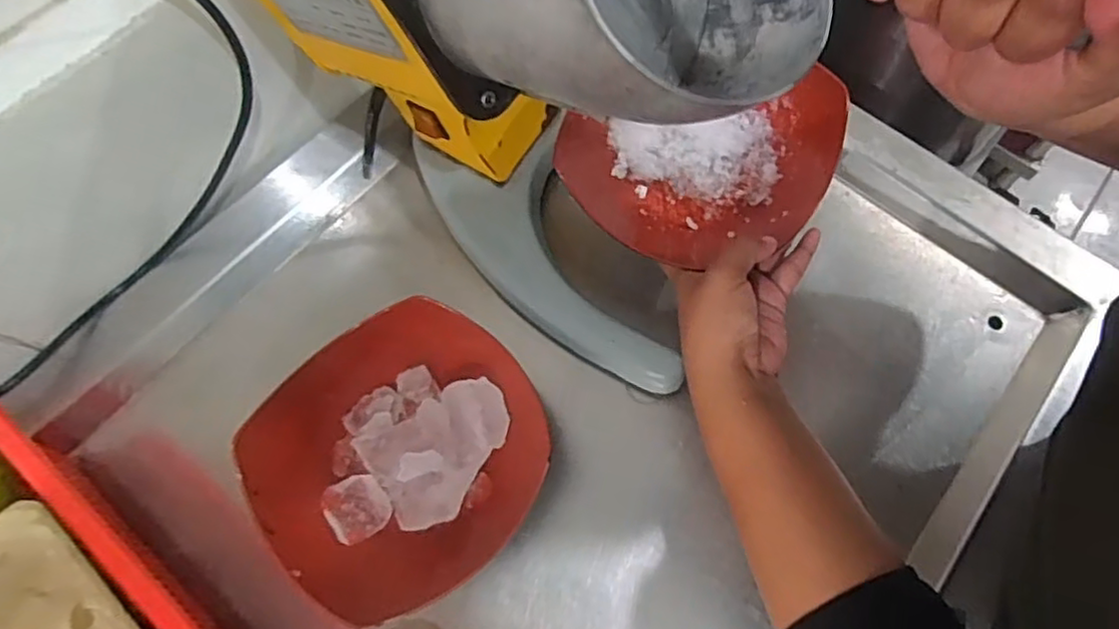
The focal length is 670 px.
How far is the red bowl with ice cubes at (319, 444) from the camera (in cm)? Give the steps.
Endpoints: (272, 554), (525, 373)
True size ≈ 20.5 cm
Size in pixels = √((525 - 272)² + (554 - 373)²) = 311 px
Distance from the camera = focal length × true size / size in pixels = 670 × 20.5 / 311 = 44.2 cm
